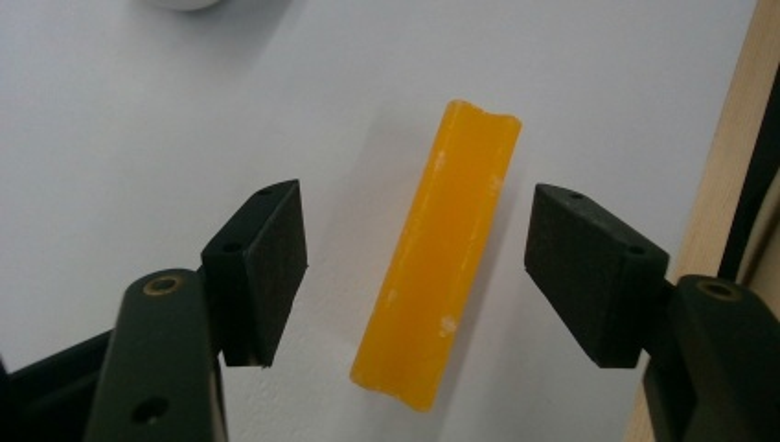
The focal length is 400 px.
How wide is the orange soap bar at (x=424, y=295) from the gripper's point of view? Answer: Approximately 2.7 cm.
